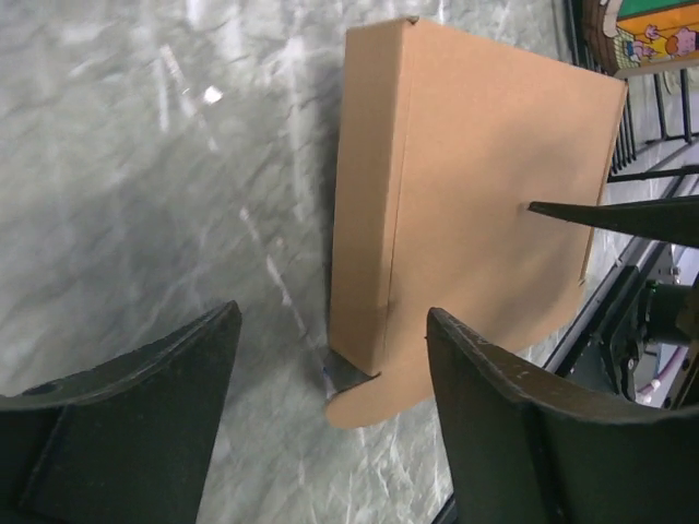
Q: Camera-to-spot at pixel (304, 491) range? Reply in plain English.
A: The depth of the spot at pixel (304, 491) is 19.2 cm.
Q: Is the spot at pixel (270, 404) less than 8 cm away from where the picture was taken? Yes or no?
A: No
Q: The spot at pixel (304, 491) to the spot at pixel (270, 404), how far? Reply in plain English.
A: Measured in 3D, the distance from the spot at pixel (304, 491) to the spot at pixel (270, 404) is 4.8 cm.
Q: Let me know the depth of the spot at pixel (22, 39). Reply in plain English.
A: The camera sees the spot at pixel (22, 39) at a depth of 12.2 cm.
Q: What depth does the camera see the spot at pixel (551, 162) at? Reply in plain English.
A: Seen from the camera, the spot at pixel (551, 162) lies at a depth of 21.7 cm.
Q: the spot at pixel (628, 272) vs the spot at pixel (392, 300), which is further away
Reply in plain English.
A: In this photo, of the spot at pixel (628, 272) and the spot at pixel (392, 300), the more distant one is the spot at pixel (628, 272).
